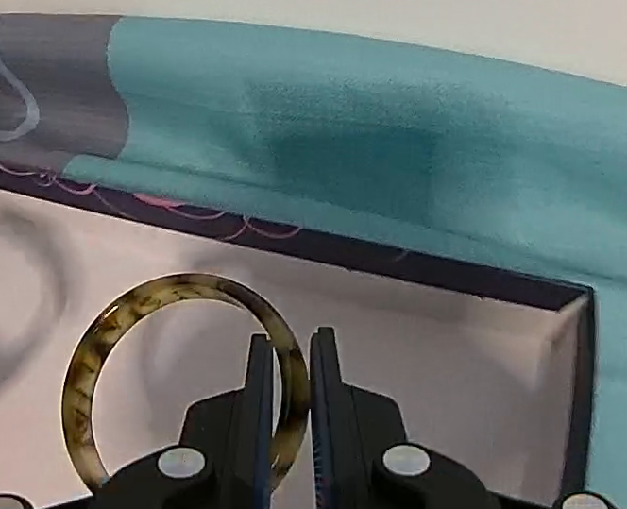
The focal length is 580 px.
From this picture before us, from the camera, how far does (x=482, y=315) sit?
0.174m

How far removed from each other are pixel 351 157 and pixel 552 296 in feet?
0.346

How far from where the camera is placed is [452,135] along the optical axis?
211mm

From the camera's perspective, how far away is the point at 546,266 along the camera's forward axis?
0.223 m

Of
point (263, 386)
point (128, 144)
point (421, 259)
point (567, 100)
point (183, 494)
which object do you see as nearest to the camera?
point (183, 494)

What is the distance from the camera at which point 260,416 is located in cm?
9.3

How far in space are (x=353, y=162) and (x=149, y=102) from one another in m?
0.098

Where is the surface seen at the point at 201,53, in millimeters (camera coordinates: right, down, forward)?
(-47, -84, 229)

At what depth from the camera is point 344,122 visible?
0.224 m

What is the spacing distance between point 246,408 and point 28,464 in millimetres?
112

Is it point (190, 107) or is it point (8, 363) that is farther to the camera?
point (190, 107)

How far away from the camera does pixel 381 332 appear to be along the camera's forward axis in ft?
0.598

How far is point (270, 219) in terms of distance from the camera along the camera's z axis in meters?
0.177

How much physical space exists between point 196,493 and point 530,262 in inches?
7.22

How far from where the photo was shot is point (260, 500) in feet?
0.258

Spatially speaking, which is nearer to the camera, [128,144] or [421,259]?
[421,259]

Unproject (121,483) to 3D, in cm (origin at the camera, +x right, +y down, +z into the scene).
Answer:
(-2.7, 3.3, 7.4)
